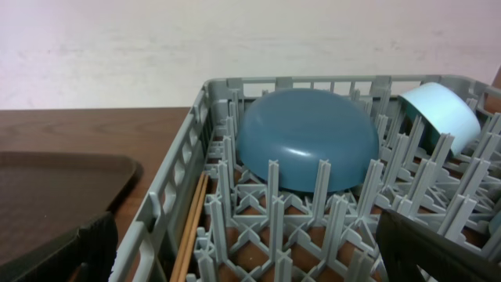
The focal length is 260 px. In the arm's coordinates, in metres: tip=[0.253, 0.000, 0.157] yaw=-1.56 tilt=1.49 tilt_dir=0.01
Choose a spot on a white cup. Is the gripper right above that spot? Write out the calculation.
White cup: at (432, 100)
Going straight down, the gripper lands: below the image
Gap right in the image ≈ 0.244 m
Gap up in the image ≈ 0.257 m
Image right, in the arm's axes = (cos(yaw), sin(yaw)) = (cos(-1.56), sin(-1.56)) = (0.011, -1.000)
Image up, in the arm's axes = (-sin(yaw), cos(yaw)) = (1.000, 0.011)
Move = gap right · image right + gap up · image up = 0.244 · (0.011, -1.000) + 0.257 · (1.000, 0.011) = (0.260, -0.241) m
New position = tip + move = (0.253, 0.000) + (0.260, -0.241) = (0.513, -0.241) m
Distance to move = √(0.260² + (-0.241)²) = 0.355 m
Lined up (within 0.02 m)? 0.355 ≥ 0.02, so no
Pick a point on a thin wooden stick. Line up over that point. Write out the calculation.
Thin wooden stick: at (182, 251)
Going straight down, the gripper lands: below the image
Gap right in the image ≈ -0.073 m
Gap up in the image ≈ 0.099 m
Image right, in the arm's axes = (cos(yaw), sin(yaw)) = (cos(-1.56), sin(-1.56)) = (0.011, -1.000)
Image up, in the arm's axes = (-sin(yaw), cos(yaw)) = (1.000, 0.011)
Move = gap right · image right + gap up · image up = -0.073 · (0.011, -1.000) + 0.099 · (1.000, 0.011) = (0.098, 0.074) m
New position = tip + move = (0.253, 0.000) + (0.098, 0.074) = (0.351, 0.074) m
Distance to move = √(0.098² + 0.074²) = 0.123 m
Already lined up (within 0.02 m)? 0.123 ≥ 0.02, so no
